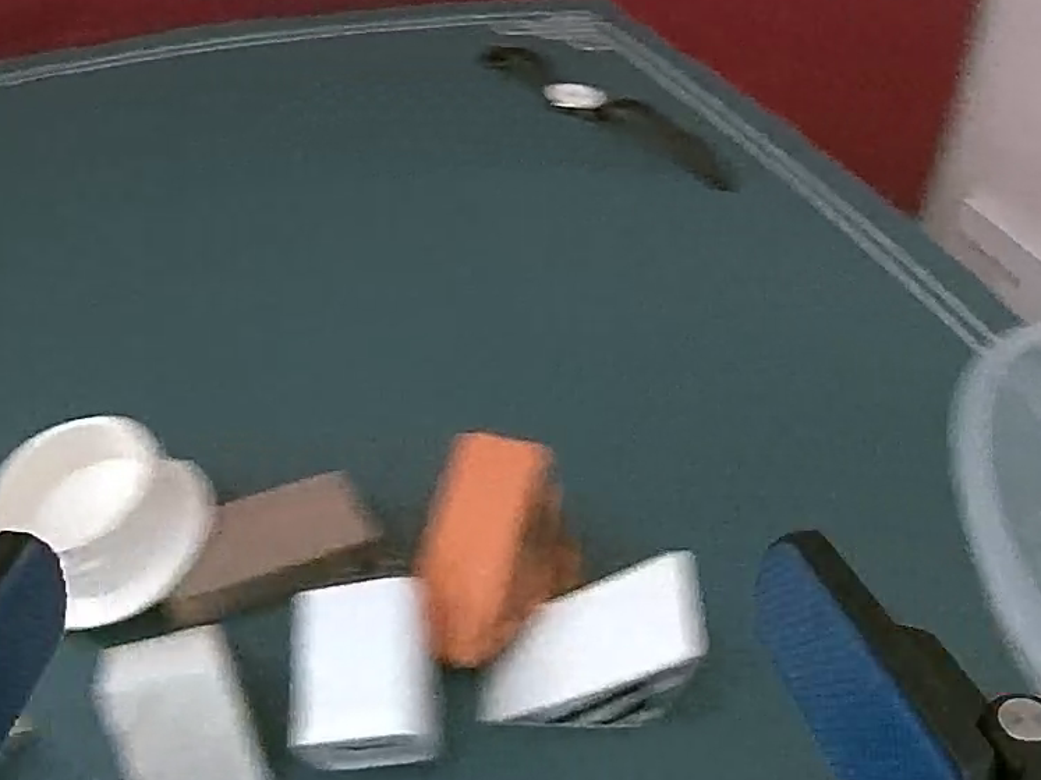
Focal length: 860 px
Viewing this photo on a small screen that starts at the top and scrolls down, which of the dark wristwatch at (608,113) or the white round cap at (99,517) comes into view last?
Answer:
The white round cap
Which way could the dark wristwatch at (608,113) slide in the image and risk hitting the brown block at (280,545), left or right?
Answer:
Left
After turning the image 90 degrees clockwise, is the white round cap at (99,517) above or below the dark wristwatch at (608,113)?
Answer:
Above
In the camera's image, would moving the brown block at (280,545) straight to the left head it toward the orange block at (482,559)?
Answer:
No
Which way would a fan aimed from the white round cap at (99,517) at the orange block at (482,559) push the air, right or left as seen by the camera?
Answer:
Right
